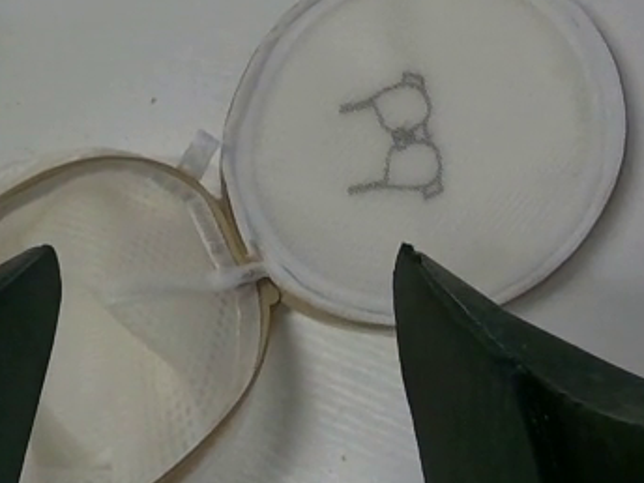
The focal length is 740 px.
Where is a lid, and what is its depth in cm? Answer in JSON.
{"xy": [431, 105], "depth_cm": 30.5}
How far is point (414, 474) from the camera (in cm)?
26.5
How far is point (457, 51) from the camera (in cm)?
30.8
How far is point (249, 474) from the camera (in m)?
0.29
